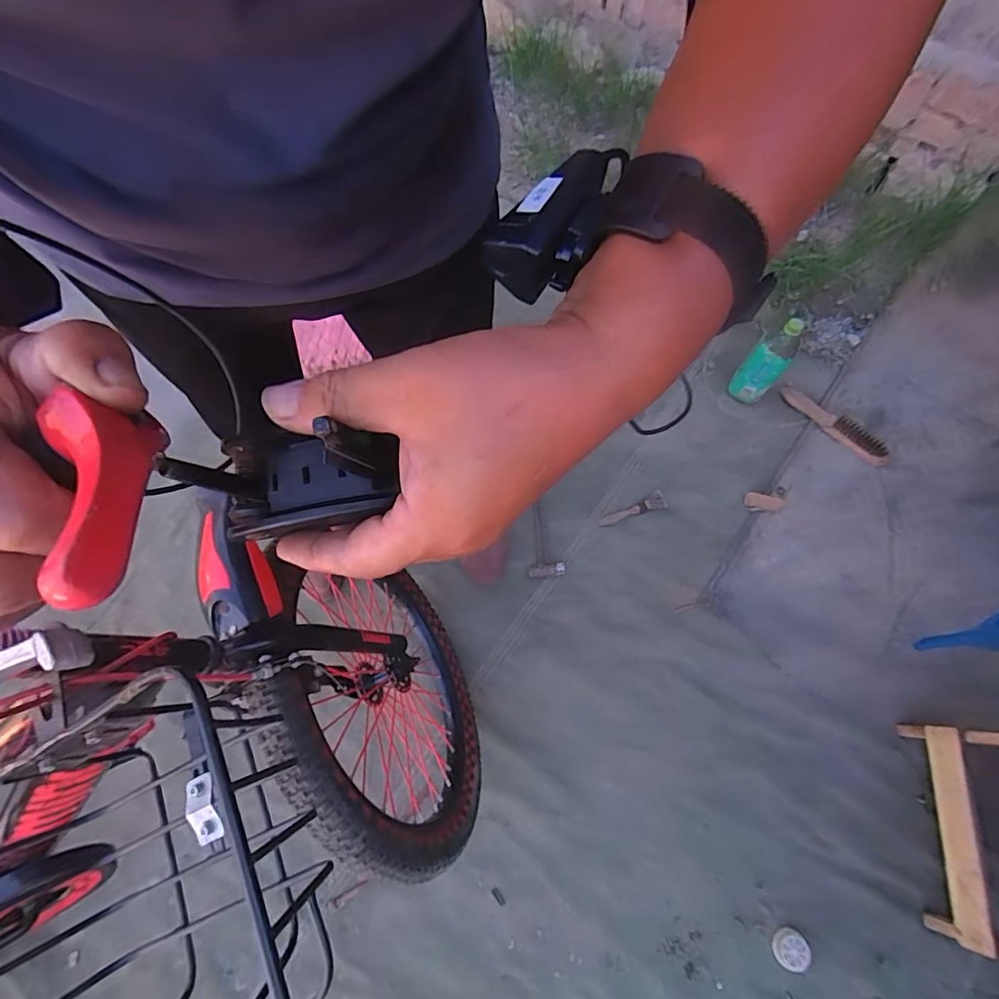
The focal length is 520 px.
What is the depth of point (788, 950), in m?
0.764
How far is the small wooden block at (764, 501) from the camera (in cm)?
106.8
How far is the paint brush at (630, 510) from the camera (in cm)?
106.8
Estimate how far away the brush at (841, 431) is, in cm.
113.9
